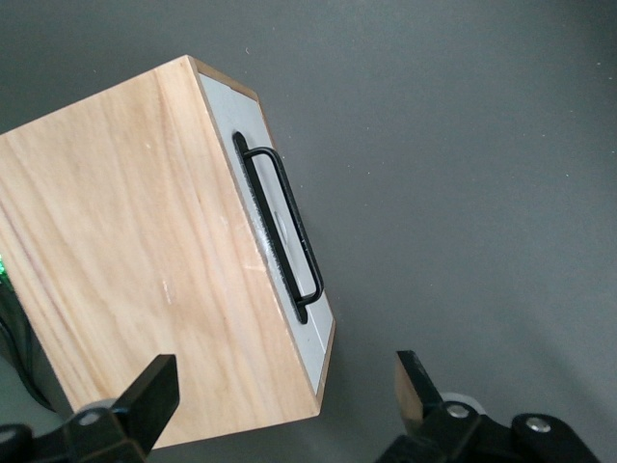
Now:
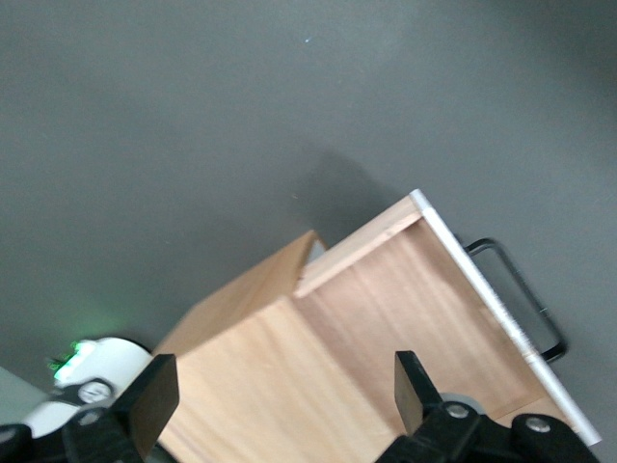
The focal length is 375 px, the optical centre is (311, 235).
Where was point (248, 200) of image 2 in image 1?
[196, 42]
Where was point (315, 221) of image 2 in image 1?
[260, 85]
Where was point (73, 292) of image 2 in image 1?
out of view
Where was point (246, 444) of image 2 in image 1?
[92, 255]
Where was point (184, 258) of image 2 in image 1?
hidden
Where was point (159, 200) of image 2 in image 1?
[98, 16]
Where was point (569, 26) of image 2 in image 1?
out of view
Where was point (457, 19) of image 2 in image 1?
out of view
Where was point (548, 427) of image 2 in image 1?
on the gripper
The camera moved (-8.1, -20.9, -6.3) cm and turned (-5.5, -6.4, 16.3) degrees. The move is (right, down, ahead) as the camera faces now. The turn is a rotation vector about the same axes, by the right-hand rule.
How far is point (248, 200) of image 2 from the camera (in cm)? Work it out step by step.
Match in image 1: (196, 42)
Lens distortion: small
Corrected for the turn = (196, 42) rotated by (5.5, 6.4, -16.3) degrees = (181, 38)
Disparity in y = 38 - 200 = -162 px
Pixels from centre = 38 - 235 = -197 px
Depth = (focal length * move down - pixels from centre * move ahead) / disparity = (375 * (-20.9) - (-197) * (-6.3)) / (-162) = (-7837.5 - 1241.1) / (-162) = -9078.6 / (-162) = 56.0 cm
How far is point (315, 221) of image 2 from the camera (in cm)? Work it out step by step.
Match in image 1: (260, 85)
Lens distortion: small
Corrected for the turn = (260, 85) rotated by (5.5, 6.4, -16.3) degrees = (254, 60)
Disparity in y = 60 - 221 = -161 px
Pixels from centre = 60 - 235 = -175 px
Depth = (focal length * move down - pixels from centre * move ahead) / disparity = (375 * (-20.9) - (-175) * (-6.3)) / (-161) = (-7837.5 - 1102.5) / (-161) = -8940 / (-161) = 55.5 cm
